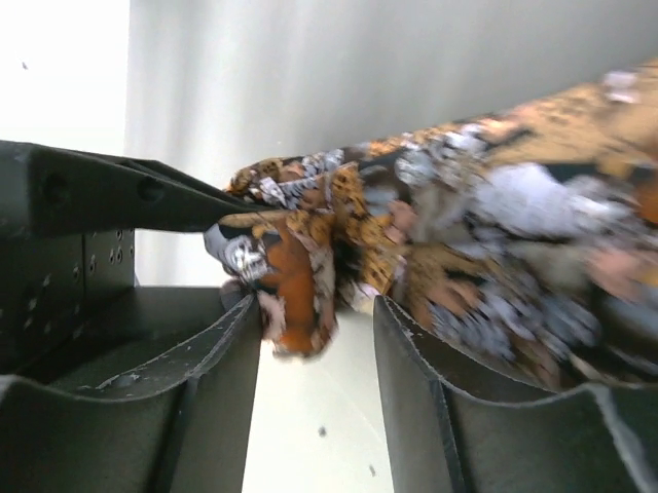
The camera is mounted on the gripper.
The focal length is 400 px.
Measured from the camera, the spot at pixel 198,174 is 32.6 cm away.
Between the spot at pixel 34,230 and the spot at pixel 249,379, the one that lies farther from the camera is the spot at pixel 249,379.
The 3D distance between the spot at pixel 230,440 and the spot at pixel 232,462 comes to 0.8 cm.
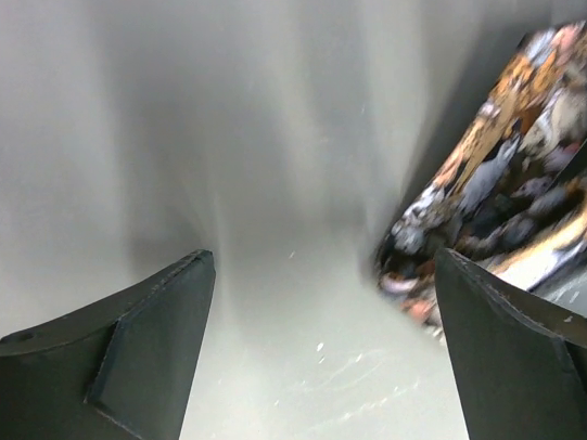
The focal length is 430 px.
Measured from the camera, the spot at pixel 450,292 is 12.7 cm away.
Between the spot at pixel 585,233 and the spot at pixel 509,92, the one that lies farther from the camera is the spot at pixel 509,92.
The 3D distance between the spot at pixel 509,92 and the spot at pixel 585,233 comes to 6.1 cm.
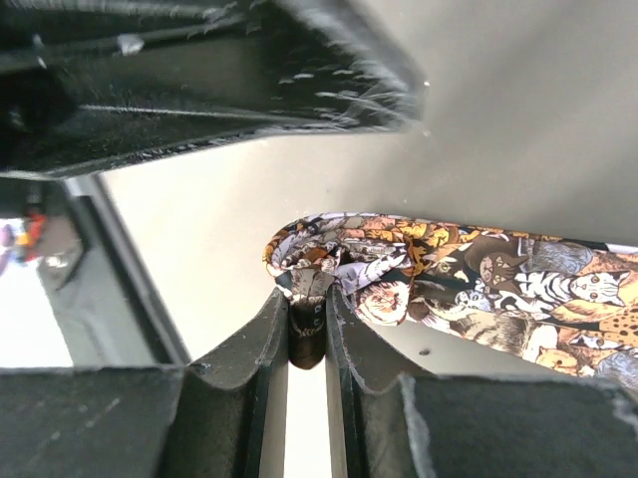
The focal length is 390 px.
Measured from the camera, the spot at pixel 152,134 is 7.7 cm away.
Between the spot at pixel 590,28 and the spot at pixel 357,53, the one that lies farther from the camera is the spot at pixel 590,28.
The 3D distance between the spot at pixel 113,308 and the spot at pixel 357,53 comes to 31.6 cm.
